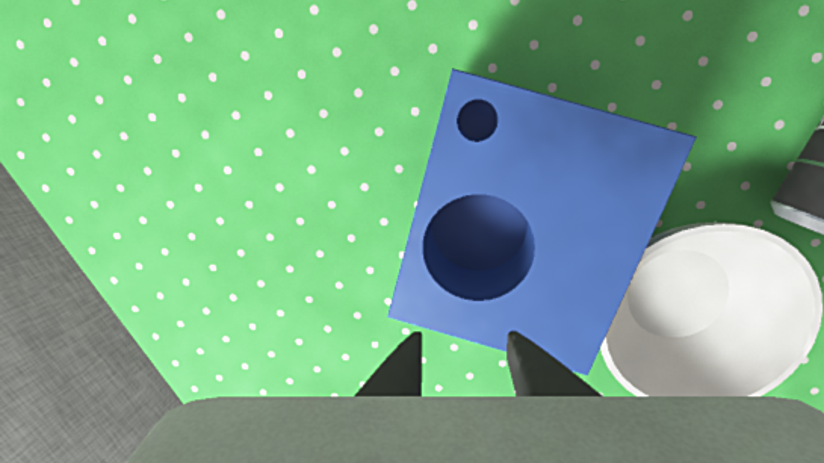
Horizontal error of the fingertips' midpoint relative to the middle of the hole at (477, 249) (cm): 1 cm
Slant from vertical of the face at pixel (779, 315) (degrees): 25 deg
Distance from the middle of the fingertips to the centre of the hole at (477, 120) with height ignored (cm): 6 cm
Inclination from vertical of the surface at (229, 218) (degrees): 90 deg
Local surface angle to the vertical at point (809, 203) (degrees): 15 deg
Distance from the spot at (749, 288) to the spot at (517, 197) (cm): 15 cm
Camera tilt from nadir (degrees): 18 deg
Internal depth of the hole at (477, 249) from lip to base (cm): 3 cm
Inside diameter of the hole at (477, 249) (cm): 4 cm
